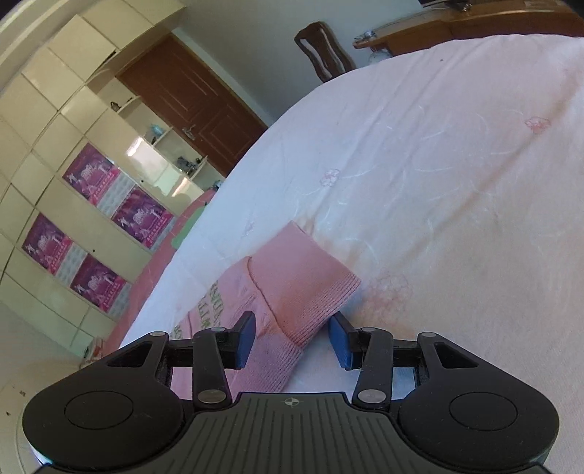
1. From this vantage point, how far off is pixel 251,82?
244.3cm.
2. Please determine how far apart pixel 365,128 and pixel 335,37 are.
182.5cm.
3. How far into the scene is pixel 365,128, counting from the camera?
22.3cm.
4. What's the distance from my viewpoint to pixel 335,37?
141.8cm.
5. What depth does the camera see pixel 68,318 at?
172.0cm.
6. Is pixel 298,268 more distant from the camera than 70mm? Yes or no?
Yes.
